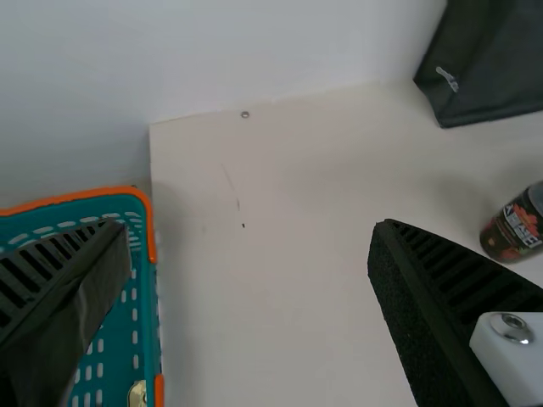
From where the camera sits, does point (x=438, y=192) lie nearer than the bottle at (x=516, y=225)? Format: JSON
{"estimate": false}
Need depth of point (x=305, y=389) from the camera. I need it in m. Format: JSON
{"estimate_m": 0.379}
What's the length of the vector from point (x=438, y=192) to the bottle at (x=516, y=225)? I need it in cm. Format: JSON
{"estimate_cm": 12.8}
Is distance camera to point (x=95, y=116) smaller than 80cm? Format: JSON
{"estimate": true}
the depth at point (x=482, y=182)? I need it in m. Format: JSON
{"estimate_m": 0.504}
